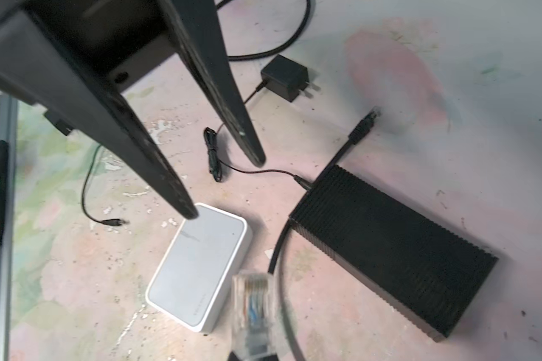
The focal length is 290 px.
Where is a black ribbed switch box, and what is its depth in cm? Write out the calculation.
Pixel: (419, 266)
Opposite edges: (364, 283), (412, 209)
Apparent span = √((412 - 364)² + (283 - 209)²) = 88 px
True span ≈ 6.9 cm
Depth = focal length × true span / apparent span = 290 × 6.9 / 88 = 22.7 cm
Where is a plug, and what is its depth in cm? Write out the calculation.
Pixel: (286, 79)
Opposite edges: (265, 66), (304, 88)
Apparent span = √((304 - 265)² + (88 - 66)²) = 45 px
True span ≈ 5.6 cm
Depth = focal length × true span / apparent span = 290 × 5.6 / 45 = 36.1 cm
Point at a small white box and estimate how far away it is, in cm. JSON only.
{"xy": [189, 286], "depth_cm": 26.5}
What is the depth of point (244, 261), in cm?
28.3
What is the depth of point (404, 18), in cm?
36.5
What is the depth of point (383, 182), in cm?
27.8
